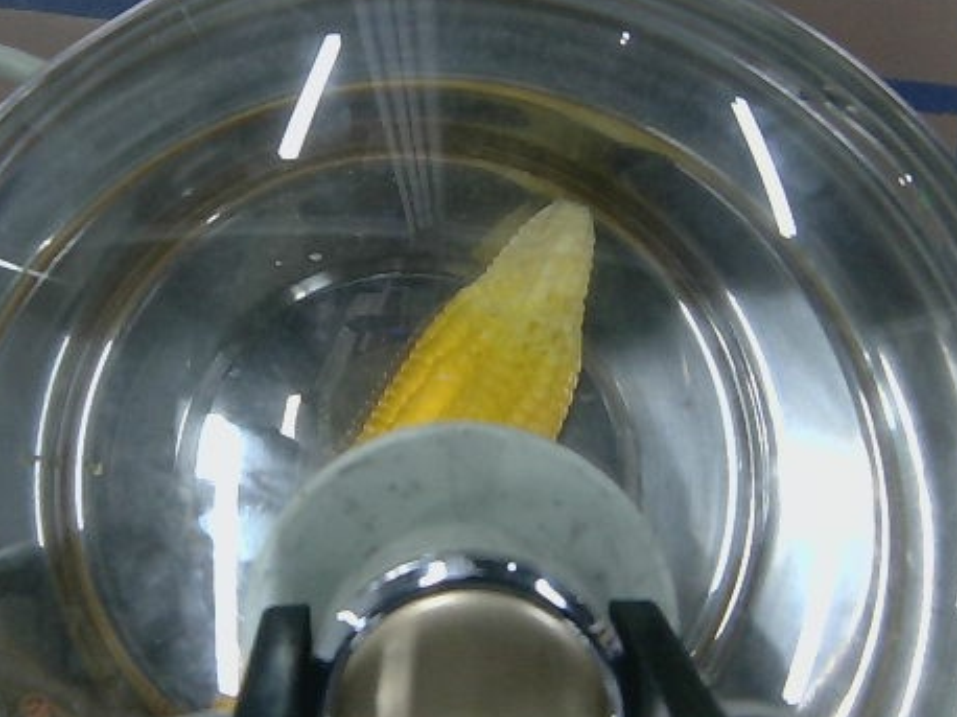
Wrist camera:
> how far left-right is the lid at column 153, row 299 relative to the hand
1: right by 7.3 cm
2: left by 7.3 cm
2: left by 7.3 cm
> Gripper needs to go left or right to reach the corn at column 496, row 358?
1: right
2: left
1: right
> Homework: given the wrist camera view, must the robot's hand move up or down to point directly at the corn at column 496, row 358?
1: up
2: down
1: up
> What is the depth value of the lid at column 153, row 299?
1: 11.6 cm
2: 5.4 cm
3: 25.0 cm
3: 25.0 cm
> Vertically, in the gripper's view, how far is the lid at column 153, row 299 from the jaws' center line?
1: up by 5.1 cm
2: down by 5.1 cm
1: up by 5.1 cm
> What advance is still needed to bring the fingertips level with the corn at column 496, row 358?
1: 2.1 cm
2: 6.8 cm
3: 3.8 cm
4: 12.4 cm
2: 6.8 cm
